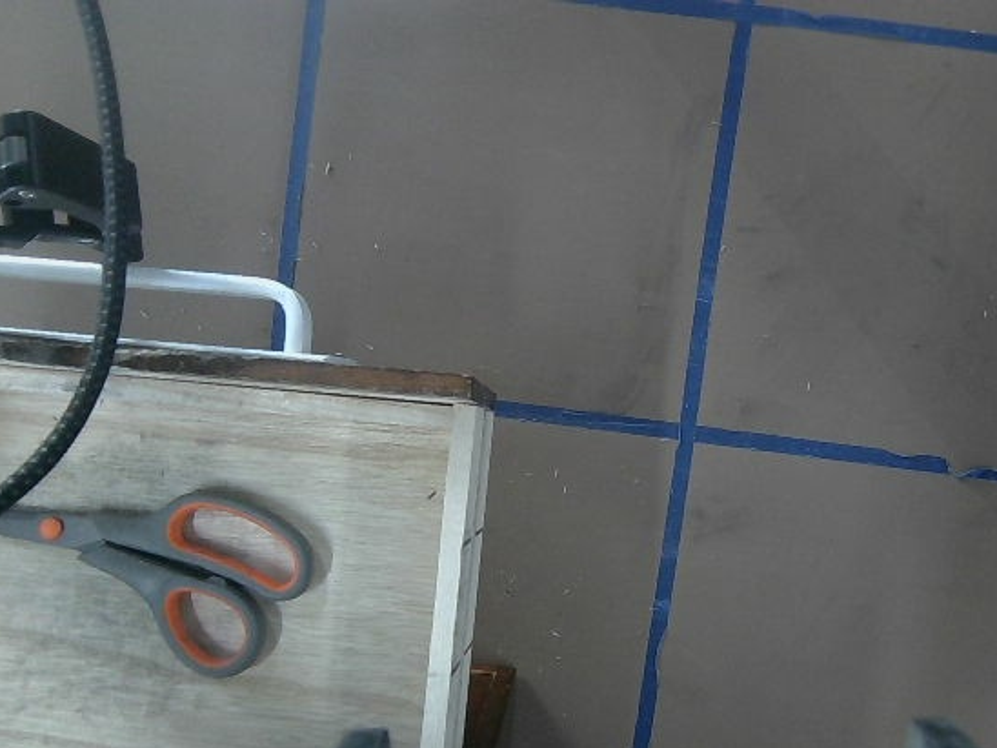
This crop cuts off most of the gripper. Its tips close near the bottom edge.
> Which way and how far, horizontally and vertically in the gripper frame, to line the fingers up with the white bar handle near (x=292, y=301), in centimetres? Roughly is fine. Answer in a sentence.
The sideways and vertical offset from the gripper's axis to the white bar handle near (x=292, y=301) is 13 cm left and 9 cm up.
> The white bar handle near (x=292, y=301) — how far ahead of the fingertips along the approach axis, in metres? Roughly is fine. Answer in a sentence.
To be level with the white bar handle near (x=292, y=301), the gripper must still advance 0.20 m.
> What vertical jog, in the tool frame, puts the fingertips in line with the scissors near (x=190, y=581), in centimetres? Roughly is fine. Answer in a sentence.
In the end effector's frame, the vertical correction needed to align with the scissors near (x=190, y=581) is 3 cm down.
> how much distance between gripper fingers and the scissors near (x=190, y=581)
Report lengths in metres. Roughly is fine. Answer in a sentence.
The distance separating the scissors near (x=190, y=581) from the fingertips is 0.28 m.
